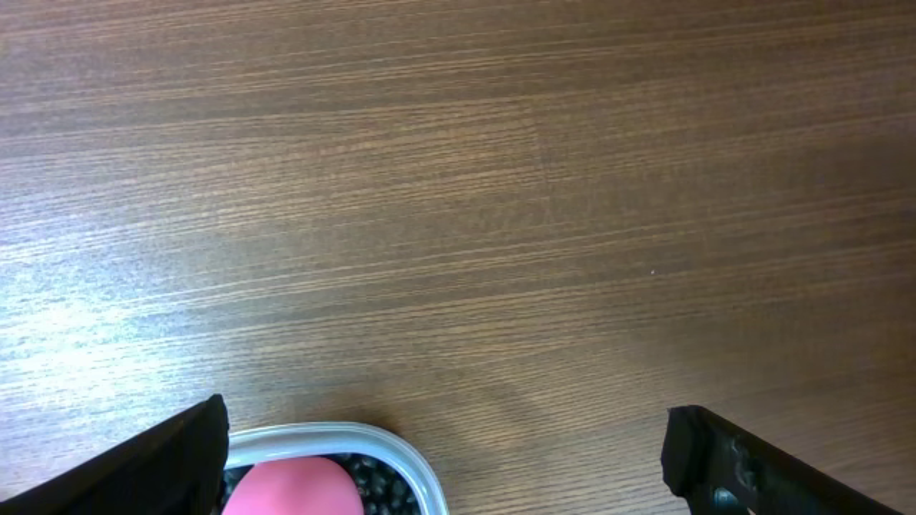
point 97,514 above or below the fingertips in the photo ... below
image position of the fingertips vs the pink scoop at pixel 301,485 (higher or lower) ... higher
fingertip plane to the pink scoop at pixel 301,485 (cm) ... 7.0
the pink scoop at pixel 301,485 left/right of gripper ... left
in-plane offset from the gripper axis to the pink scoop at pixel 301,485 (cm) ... left by 6.7, down by 10.4
